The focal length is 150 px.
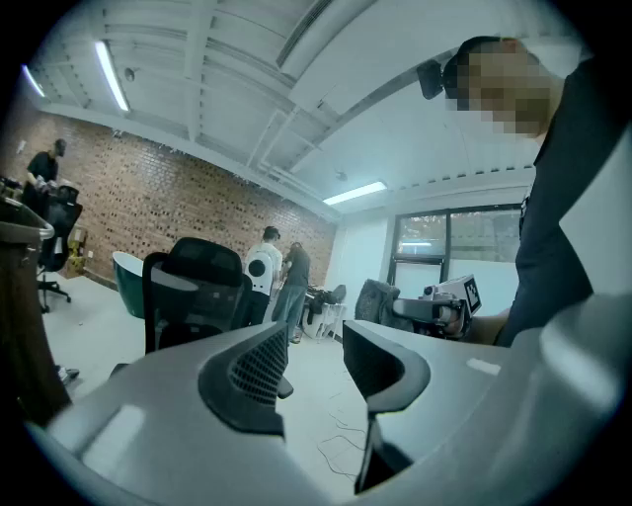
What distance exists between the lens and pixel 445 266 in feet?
6.002

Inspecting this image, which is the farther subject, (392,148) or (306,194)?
(306,194)

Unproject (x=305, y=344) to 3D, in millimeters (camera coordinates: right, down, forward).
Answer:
(-183, 1561, 2241)

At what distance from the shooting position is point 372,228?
9.081ft

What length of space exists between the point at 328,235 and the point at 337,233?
0.226 metres

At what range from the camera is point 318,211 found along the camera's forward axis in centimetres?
321.4

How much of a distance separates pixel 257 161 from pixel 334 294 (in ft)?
9.233

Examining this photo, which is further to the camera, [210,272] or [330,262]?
[330,262]

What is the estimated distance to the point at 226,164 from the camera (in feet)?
7.046

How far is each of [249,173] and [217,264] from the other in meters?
2.410

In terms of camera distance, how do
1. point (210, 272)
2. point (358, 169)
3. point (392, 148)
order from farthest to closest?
1. point (358, 169)
2. point (392, 148)
3. point (210, 272)

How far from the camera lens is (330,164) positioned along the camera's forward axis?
2.197 meters

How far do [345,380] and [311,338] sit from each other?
1123 millimetres

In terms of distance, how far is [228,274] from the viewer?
62.2 cm

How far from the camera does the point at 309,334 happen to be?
100.35 inches

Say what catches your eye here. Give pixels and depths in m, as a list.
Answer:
- chair (197, 288): 0.553 m

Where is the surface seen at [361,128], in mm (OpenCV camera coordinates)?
(530, -1428, 1422)

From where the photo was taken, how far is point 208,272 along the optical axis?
1.903 ft
